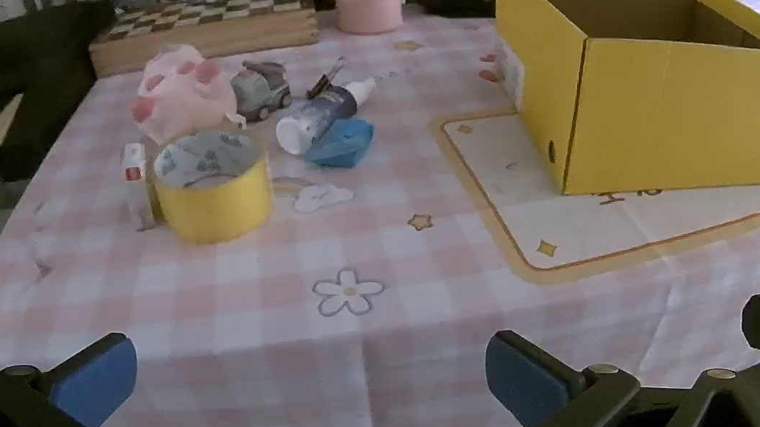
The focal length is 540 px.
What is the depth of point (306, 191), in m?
0.393
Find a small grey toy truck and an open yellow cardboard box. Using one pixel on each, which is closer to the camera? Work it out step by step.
Small grey toy truck: at (261, 89), depth: about 47.7 cm
Open yellow cardboard box: at (666, 84), depth: about 29.4 cm
Depths: 29.4 < 47.7
Closer: open yellow cardboard box
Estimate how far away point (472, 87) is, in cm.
50.4
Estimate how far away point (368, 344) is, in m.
0.285
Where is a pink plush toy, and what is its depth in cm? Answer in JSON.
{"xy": [185, 95], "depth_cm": 41.6}
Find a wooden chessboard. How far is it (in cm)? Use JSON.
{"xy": [206, 26], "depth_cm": 61.7}
